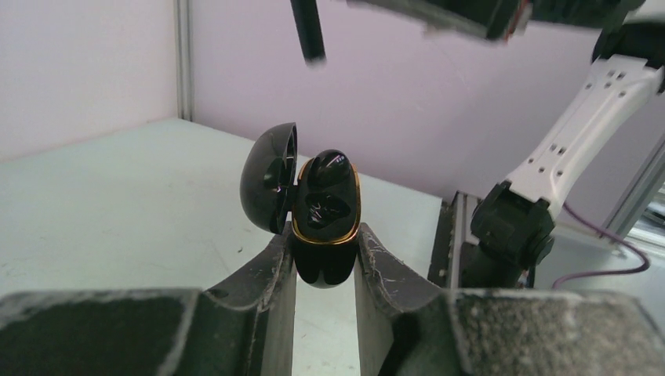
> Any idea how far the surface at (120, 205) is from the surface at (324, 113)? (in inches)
18.0 inches
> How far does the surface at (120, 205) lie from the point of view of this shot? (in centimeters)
50.6 centimeters
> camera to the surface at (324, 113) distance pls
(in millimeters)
787 millimeters
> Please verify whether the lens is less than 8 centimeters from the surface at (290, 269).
nope
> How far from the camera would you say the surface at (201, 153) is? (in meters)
0.715 meters
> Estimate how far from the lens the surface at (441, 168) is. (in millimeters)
746 millimeters
